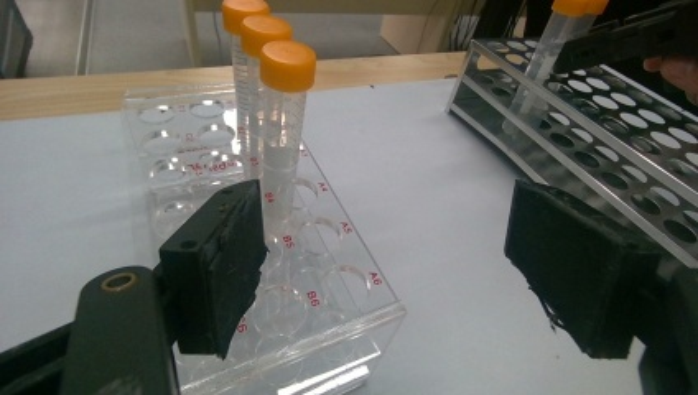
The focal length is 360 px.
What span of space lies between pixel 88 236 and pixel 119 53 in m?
1.835

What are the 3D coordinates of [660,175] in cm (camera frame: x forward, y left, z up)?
(20.7, -18.2, 1.3)

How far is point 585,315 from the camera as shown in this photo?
0.239 ft

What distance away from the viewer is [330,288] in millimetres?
124

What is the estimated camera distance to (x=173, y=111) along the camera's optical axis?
0.179 meters

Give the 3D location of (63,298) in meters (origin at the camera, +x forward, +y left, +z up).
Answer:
(0.175, 0.141, -0.050)

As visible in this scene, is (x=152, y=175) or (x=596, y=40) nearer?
(x=152, y=175)

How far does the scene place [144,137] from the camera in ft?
0.536

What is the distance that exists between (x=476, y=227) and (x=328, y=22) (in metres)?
2.295

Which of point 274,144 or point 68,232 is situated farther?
point 68,232

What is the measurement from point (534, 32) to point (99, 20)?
205.8 cm

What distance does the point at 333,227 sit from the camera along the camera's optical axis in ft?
0.470

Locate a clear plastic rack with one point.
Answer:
[330,278]

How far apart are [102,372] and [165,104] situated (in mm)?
165

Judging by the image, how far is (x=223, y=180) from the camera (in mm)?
153

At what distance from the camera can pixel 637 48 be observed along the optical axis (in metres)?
0.220

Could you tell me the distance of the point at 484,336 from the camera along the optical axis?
0.645 feet

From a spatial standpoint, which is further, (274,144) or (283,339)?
(274,144)
